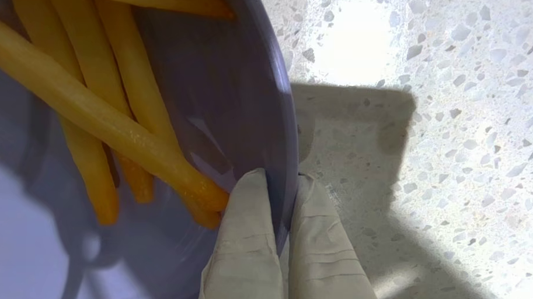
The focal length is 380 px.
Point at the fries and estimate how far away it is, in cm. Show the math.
Location: (100, 122)
Opposite edges: (73, 122), (94, 94)
Size in the image = √((94 − 73)² + (122 − 94)²) = 35 px
Real size ≈ 1.2 cm
Depth = focal length × real size / size in the image = 380 × 1.2 / 35 = 13.0 cm
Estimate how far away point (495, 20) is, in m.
0.11
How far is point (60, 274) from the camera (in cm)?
16.8
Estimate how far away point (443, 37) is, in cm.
11.3
